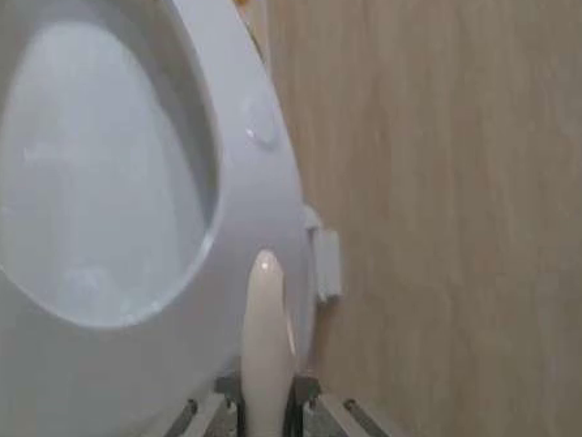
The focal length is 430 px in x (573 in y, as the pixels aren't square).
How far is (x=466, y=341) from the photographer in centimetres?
61.5

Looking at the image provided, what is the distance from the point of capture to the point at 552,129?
54.8 cm

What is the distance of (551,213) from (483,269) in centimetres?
9.6

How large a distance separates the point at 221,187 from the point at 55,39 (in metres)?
0.200

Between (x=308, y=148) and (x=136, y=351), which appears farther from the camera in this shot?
(x=308, y=148)

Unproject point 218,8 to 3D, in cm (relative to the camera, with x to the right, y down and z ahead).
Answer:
(-7.4, -15.5, 42.4)

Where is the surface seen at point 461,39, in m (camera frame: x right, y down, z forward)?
(0.238, -0.189, 0.644)

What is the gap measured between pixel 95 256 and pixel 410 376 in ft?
1.677

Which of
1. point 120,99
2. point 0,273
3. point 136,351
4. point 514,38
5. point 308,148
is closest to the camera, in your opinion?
point 0,273

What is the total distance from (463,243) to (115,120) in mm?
480

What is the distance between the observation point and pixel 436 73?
67.2 centimetres

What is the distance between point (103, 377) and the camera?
283mm

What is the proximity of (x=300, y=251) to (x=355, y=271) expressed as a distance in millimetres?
421

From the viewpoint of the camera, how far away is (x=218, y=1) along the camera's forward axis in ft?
1.404

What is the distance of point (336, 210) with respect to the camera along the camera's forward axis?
0.821 m

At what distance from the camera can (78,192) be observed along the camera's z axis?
36.5 cm

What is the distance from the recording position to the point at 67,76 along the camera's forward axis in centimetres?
38.9

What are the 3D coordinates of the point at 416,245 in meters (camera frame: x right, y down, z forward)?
(0.192, 0.033, 0.683)

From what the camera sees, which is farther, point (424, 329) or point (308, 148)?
point (308, 148)

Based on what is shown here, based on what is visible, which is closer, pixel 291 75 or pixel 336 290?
pixel 336 290

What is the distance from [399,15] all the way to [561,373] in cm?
45.9

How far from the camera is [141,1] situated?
422 millimetres

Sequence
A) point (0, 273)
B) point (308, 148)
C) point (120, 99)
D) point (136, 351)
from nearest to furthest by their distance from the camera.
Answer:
point (0, 273), point (136, 351), point (120, 99), point (308, 148)
